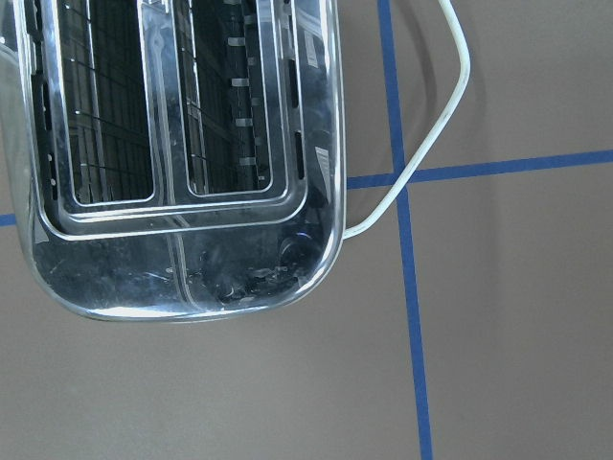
Report the depth value at the spot at pixel [54, 252].
20.0 cm
How much distance lies between the spot at pixel [345, 314] and the spot at pixel [77, 415], point to point?
25.4 cm
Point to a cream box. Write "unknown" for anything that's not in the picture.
unknown
Point to the chrome toaster. Write "unknown" for anything that's not in the picture.
[181, 153]
